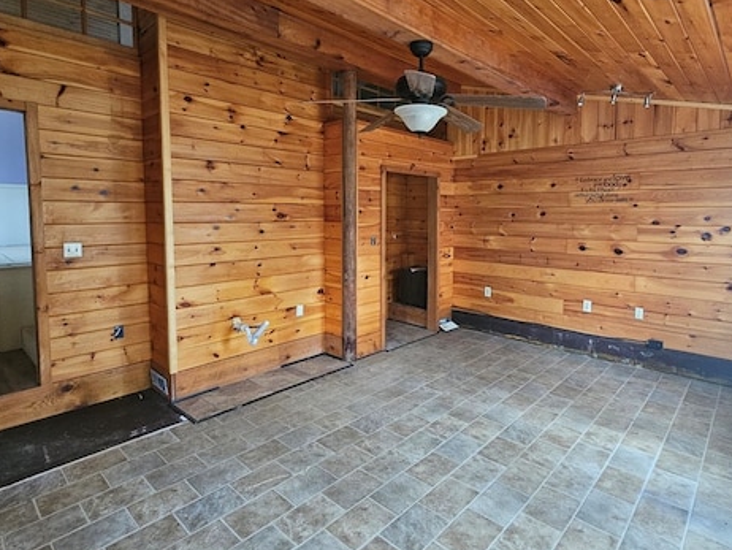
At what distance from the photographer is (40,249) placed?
3.11m

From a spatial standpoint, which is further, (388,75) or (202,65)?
(388,75)

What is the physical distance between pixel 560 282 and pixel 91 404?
4399 mm

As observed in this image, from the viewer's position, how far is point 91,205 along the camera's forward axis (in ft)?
10.8

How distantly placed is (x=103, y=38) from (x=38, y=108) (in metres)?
0.70

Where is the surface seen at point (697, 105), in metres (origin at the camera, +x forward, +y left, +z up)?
(3.24, -2.78, 1.42)

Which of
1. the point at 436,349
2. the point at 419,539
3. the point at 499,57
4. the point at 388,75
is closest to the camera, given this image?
the point at 419,539

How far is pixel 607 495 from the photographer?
2.25 meters

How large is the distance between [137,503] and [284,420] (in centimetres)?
100

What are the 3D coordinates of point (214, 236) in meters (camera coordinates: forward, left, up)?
(3.58, 1.21, 0.33)

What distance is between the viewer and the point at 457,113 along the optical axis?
277cm

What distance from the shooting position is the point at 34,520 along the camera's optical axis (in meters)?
2.26

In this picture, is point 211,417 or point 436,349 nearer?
point 211,417

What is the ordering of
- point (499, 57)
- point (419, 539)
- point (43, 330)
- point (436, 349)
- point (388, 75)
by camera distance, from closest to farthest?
1. point (419, 539)
2. point (499, 57)
3. point (43, 330)
4. point (388, 75)
5. point (436, 349)

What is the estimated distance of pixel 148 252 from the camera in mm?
3580

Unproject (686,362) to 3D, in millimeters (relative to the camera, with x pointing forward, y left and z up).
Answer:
(3769, -2957, -791)

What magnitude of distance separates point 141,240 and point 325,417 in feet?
6.64

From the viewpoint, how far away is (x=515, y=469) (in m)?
2.50

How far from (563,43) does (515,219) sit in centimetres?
272

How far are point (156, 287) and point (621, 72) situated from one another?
3.80 m

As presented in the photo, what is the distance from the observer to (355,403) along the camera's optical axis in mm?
3382

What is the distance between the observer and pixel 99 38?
10.4 ft

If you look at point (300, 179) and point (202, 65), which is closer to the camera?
point (202, 65)
